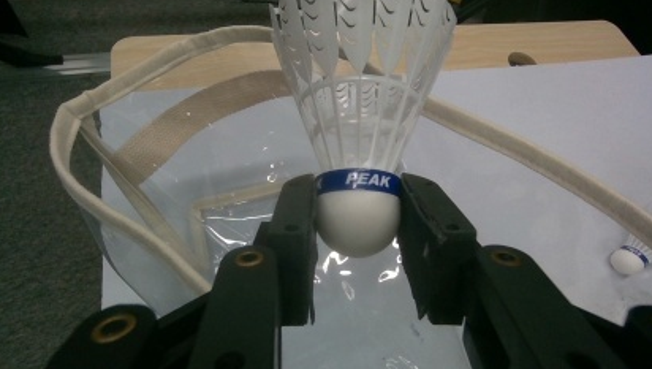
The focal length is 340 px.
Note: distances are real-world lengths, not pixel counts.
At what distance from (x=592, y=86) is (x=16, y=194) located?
1.322m

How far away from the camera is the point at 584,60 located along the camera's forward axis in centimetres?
54.2

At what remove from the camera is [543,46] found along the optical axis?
53.7 cm

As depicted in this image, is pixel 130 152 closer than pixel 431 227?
No

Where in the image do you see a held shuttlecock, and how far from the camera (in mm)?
(360, 127), 93 mm

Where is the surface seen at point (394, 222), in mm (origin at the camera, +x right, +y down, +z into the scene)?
(19, 11, 96)

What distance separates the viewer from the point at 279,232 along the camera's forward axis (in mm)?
75

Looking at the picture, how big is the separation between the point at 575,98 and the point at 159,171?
0.528 metres

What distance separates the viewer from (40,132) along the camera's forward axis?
40.08 inches

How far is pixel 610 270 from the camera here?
1.185 feet

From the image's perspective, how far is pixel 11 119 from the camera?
3.344 ft

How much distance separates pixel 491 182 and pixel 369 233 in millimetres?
336

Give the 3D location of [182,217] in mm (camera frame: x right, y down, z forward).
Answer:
(-124, 29, 295)

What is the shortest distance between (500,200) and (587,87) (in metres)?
0.260

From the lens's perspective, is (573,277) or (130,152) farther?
(573,277)

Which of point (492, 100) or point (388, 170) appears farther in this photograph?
point (492, 100)

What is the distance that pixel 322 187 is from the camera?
3.83 inches

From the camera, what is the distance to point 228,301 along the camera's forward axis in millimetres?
58
